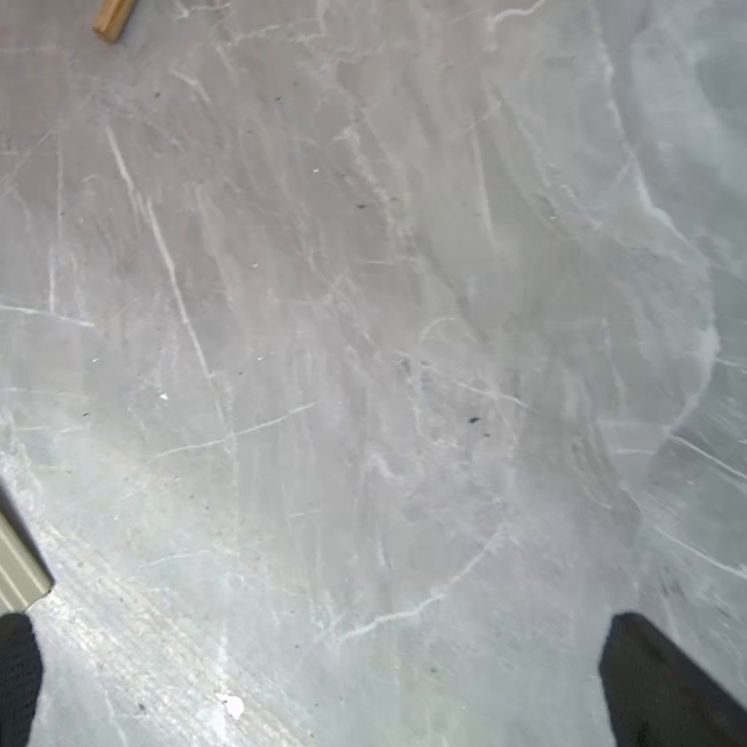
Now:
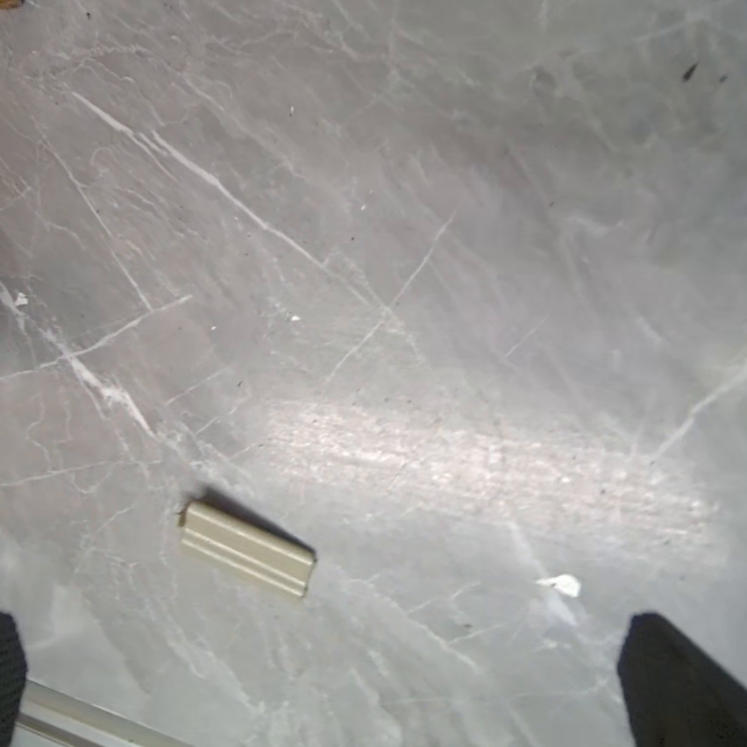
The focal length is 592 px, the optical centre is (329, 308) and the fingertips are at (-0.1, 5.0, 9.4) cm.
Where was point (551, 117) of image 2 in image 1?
[398, 390]
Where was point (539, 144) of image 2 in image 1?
[383, 400]
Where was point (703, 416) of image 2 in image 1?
[381, 626]
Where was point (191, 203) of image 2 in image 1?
[141, 266]
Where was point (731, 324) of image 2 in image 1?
[424, 577]
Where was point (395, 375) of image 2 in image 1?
[209, 483]
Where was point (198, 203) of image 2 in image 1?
[147, 270]
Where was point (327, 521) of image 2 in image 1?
[82, 563]
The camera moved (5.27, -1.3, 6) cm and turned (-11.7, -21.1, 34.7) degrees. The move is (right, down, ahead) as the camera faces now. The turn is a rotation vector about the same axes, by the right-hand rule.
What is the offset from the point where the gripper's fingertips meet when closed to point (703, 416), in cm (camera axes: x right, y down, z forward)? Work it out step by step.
Same point in image 1: (381, 626)
Lens distortion: small, but non-square pixels can throw off triangulation
Depth by eye ≈ 18.0 cm
Right of the camera ≈ 11.4 cm
Down from the camera ≈ 3.1 cm
From the fingertips = (right, down, depth) − fingertips = (11.4, 3.1, 18.0) − (-0.1, 5.0, 9.4) = (11.5, -1.9, 8.6) cm
If I closed now, would that point be between the fingertips? no
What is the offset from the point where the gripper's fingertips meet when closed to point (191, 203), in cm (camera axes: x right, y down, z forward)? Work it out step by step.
Same point in image 1: (141, 266)
Lens distortion: small
Corrected for the turn = (141, 266) rotated by (11.7, 21.1, -34.7) degrees = (325, 202)
Shift in x = 325 − 191 = 134 px
Pixels from centre = 325 − 329 = -4 px
Depth = (focal length × move right − pixels from centre × move ahead) ÷ shift = (592 × 5.27 − (-4) × 6) ÷ 134 = (3119.84 − (-24)) ÷ 134 = 3143.84 ÷ 134 = 23.5 cm
Right of the camera ≈ -5.5 cm
Down from the camera ≈ -3.9 cm
From the fingertips = (right, down, depth) − fingertips = (-5.5, -3.9, 23.5) − (-0.1, 5.0, 9.4) = (-5.4, -8.9, 14.1) cm
If I closed now, would that point be between the fingertips? no
